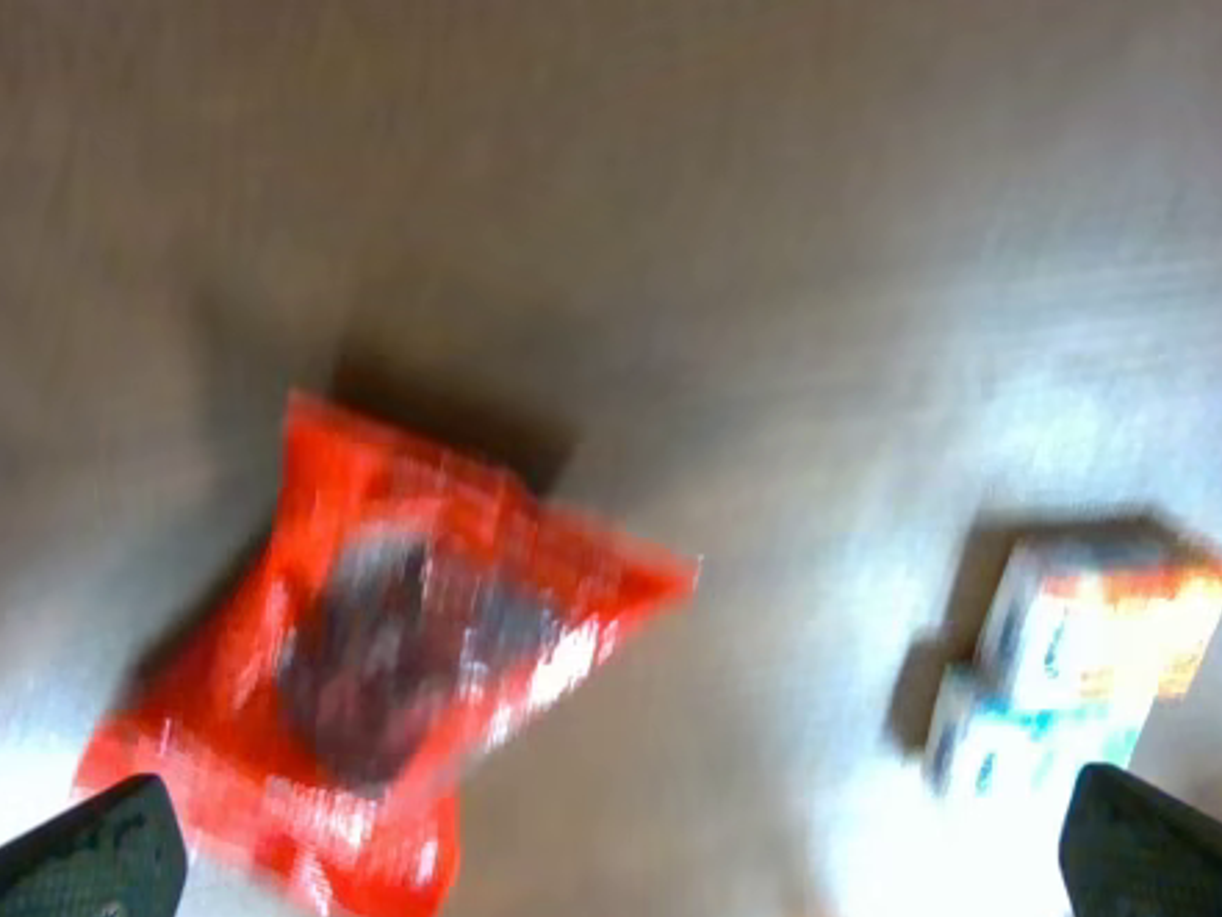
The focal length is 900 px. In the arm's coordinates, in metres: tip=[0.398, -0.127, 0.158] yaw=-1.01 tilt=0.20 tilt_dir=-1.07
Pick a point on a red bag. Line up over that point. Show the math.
Red bag: at (433, 605)
Where the gripper would land: (507, 352)
Offset right in the picture ≈ -0.024 m
Offset up in the picture ≈ -0.053 m
Picture right, in the arm's axes = (cos(yaw), sin(yaw)) = (cos(-1.01), sin(-1.01)) = (0.532, -0.847)
Picture up, in the arm's axes = (-sin(yaw), cos(yaw)) = (0.847, 0.532)
Move = offset right * picture right + offset up * picture up = -0.024 * (0.532, -0.847) + (-0.053) * (0.847, 0.532) = (-0.058, -0.008) m
Goal = tip + move = (0.398, -0.127) + (-0.058, -0.008) = (0.340, -0.135) m
Distance to move = sqrt((-0.058)^2 + (-0.008)^2) = 0.059 m
Lined up to begin with (within 0.02 m)? 0.059 >= 0.02, so no
